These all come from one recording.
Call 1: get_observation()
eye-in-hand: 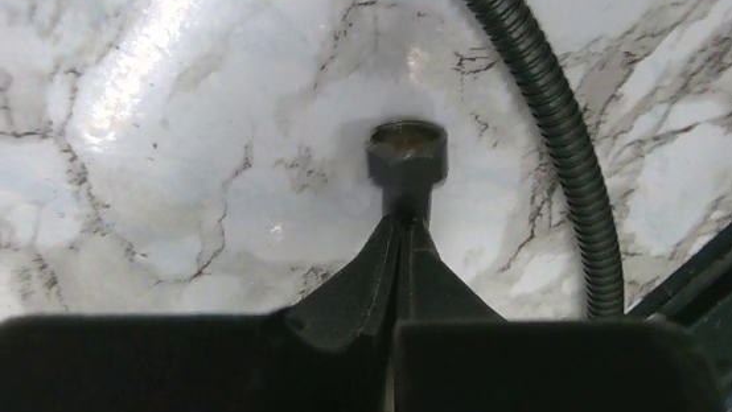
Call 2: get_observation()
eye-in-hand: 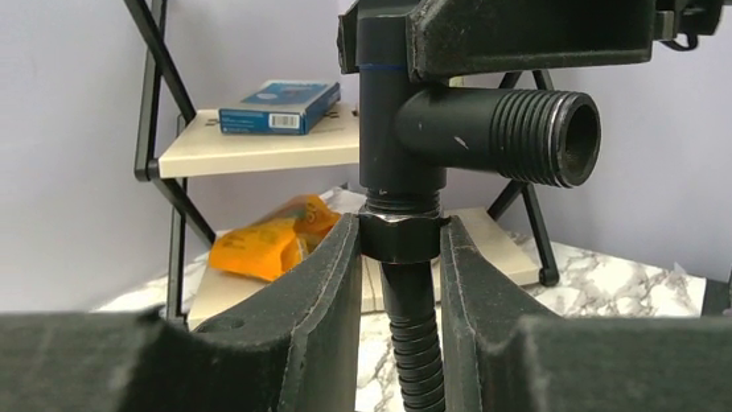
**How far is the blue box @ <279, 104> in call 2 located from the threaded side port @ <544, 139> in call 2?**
630 mm

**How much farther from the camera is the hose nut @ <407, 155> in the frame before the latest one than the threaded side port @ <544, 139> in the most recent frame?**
43 mm

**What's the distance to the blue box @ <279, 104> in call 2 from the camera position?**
687 mm

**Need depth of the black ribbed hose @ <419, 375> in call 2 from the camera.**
150 mm

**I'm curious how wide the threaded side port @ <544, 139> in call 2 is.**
23 mm

